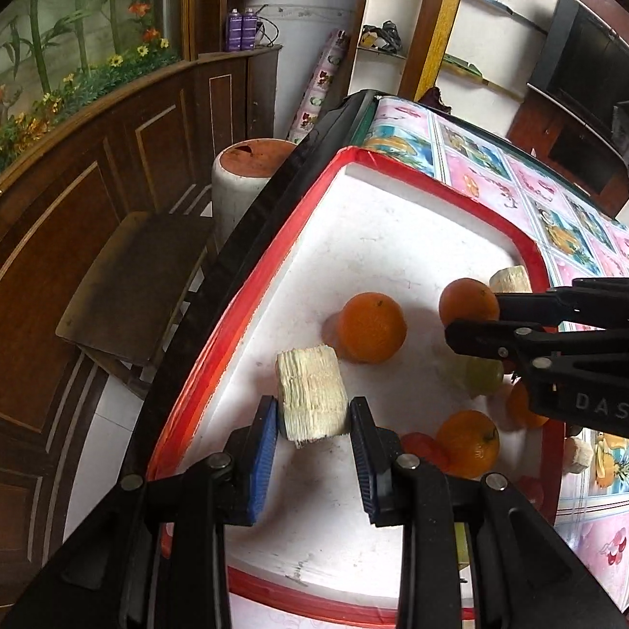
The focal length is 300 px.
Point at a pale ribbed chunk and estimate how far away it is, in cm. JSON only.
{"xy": [312, 392], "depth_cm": 10.7}
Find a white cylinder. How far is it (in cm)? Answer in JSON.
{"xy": [245, 184], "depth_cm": 60.3}
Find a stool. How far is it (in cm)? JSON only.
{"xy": [133, 286], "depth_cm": 49.5}
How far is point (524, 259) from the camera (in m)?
0.224
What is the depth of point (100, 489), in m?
0.643
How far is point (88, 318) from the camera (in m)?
0.448
